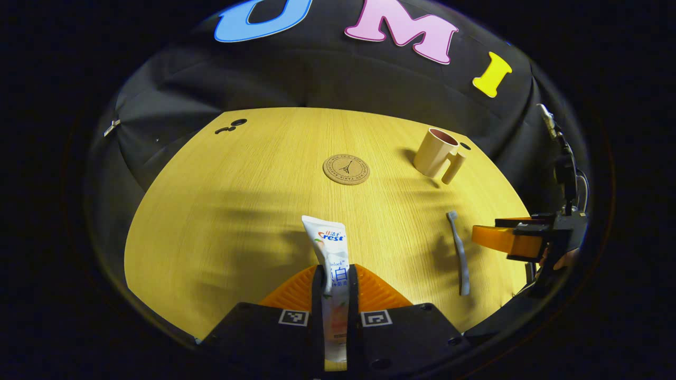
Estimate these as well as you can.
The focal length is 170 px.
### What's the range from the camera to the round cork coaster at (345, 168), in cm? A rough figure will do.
Relative to the camera, the round cork coaster at (345, 168) sits at a depth of 32 centimetres.

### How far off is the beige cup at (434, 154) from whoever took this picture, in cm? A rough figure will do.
The camera sees the beige cup at (434, 154) at a depth of 30 centimetres.

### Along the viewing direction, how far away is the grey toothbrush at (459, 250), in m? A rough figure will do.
The grey toothbrush at (459, 250) sits 0.22 metres from the camera.

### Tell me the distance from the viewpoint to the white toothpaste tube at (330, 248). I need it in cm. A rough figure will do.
The camera is separated from the white toothpaste tube at (330, 248) by 13 centimetres.

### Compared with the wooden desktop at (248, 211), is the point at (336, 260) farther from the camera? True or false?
False.

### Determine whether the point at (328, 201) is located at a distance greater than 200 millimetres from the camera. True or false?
True.

